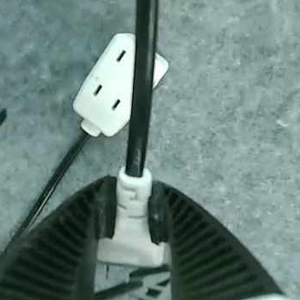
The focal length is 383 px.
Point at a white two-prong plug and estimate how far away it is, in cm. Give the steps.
Location: (126, 227)
Endpoints: (129, 265), (137, 177)
Apparent size = sqrt((137 - 129)^2 + (265 - 177)^2) = 88 px
Real size: about 3.1 cm
Distance from the camera = focal length * real size / apparent size = 383 * 3.1 / 88 = 13.5 cm
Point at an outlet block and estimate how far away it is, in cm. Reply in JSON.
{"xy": [111, 85], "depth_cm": 19.4}
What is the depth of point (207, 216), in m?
0.110
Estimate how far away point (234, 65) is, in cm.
20.4
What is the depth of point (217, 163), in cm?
21.1
